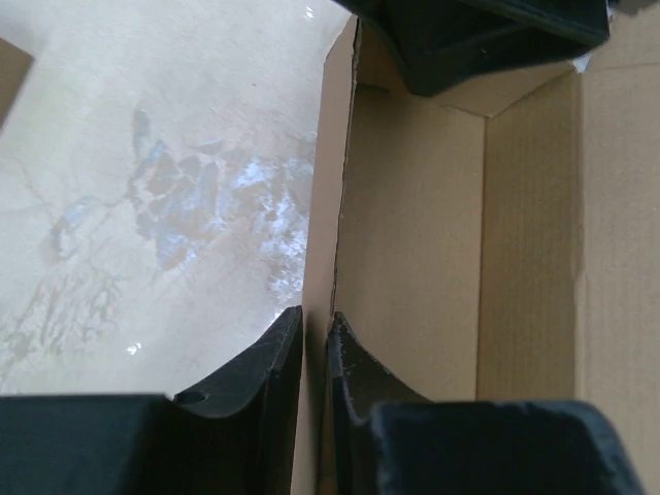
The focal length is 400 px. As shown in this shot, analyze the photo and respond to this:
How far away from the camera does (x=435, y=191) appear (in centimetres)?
21.3

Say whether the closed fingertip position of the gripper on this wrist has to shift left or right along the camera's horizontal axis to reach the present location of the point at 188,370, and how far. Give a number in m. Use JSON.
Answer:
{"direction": "left", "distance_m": 0.093}

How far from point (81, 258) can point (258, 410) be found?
27.5 centimetres

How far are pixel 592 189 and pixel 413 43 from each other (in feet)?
0.327

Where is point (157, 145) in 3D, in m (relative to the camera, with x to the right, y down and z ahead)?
(-0.126, -0.074, 0.281)

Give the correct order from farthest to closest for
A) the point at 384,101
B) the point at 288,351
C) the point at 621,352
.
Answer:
the point at 384,101 → the point at 621,352 → the point at 288,351

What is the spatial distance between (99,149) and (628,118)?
1.036ft

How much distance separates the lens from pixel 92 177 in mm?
285

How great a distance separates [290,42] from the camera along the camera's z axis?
10.78 inches

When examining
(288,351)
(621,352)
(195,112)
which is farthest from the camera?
(195,112)

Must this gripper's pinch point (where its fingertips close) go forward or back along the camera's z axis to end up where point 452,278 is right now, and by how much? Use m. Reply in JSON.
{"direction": "forward", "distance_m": 0.067}

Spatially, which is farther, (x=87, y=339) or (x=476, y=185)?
(x=87, y=339)

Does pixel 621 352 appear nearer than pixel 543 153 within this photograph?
Yes

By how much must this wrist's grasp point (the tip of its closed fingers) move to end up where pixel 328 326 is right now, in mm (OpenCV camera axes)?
(6, -1, -22)

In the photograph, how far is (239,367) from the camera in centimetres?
9.0

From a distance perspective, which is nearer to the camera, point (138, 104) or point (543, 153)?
point (543, 153)

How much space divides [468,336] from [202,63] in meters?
0.251

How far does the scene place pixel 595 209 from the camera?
0.166 metres

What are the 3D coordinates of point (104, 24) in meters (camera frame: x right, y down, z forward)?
(-0.169, -0.165, 0.289)

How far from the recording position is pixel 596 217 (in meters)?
0.165

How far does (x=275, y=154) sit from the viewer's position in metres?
0.272

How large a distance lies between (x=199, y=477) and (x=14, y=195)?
1.098 feet

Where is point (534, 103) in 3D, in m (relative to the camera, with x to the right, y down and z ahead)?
(0.096, -0.071, 0.192)

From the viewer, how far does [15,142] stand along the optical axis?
29.3cm

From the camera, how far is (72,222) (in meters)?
0.286

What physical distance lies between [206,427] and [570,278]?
17.0 cm

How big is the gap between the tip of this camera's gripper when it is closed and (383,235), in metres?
0.073
